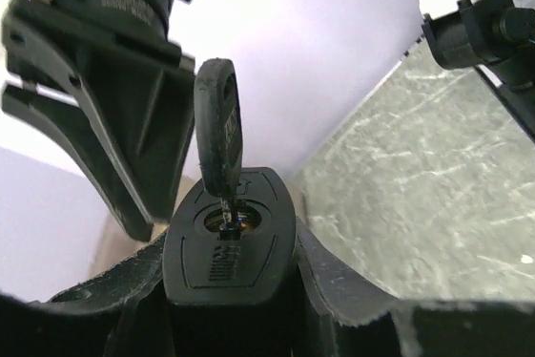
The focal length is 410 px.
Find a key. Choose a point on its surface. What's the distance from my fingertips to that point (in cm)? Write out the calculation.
Where the fingertips would meet: pixel (245, 223), depth ≈ 14.9 cm
Key: pixel (216, 104), depth ≈ 8.3 cm
Ahead = object depth − fingertip depth = 8.3 − 14.9 = -6.6 cm
Right of the fingertips ≈ -0.3 cm
Down from the fingertips ≈ -3.2 cm
Distance = √(ahead² + right² + down²) = √((-6.6)² + (-0.3)² + (-3.2)²) = 7.3 cm
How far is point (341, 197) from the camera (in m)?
0.734
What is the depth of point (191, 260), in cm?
8.5
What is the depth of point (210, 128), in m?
0.084
